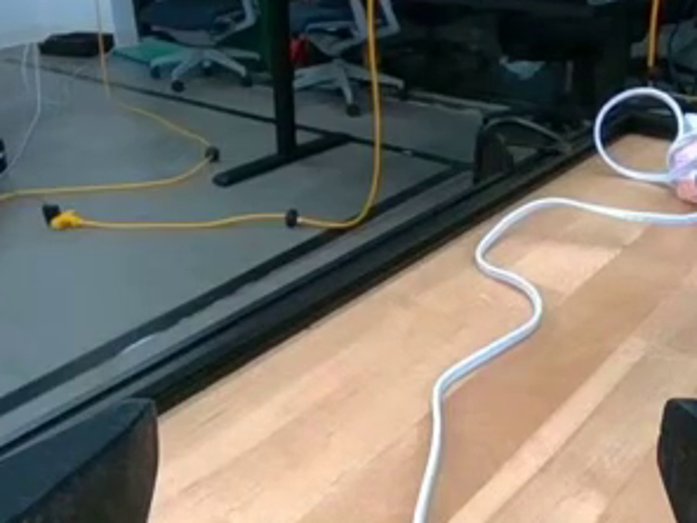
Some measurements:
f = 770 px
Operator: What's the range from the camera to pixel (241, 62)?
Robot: 427.6 cm
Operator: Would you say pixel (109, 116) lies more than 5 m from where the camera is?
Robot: no
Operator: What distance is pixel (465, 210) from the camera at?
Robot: 56.9 cm
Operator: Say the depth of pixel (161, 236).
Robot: 246.6 cm
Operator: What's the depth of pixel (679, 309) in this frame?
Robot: 45.7 cm
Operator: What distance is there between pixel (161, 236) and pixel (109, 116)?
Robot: 147.3 cm
